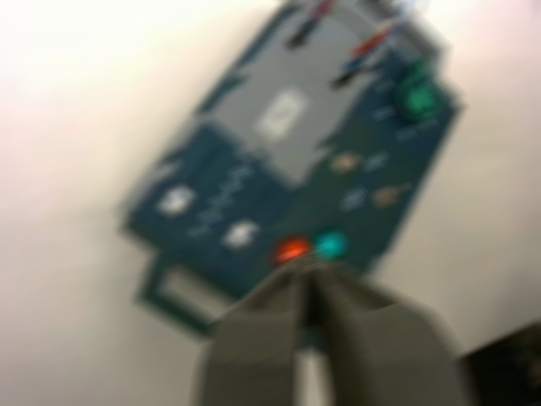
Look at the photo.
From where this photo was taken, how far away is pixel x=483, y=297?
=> Around 48.7 cm.
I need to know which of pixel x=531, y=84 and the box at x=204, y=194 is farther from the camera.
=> Pixel x=531, y=84 sits farther back.
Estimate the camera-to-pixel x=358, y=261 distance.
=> Depth: 33.4 cm.
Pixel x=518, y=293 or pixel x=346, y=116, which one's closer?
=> Pixel x=346, y=116 is closer to the camera.
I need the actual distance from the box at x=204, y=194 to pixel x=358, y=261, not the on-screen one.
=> Somewhere around 15.2 cm.
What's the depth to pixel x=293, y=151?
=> Pixel x=293, y=151 sits about 32.9 cm away.
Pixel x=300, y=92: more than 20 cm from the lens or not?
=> Yes
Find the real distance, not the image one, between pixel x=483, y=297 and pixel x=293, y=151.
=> Straight line: 35.8 cm.
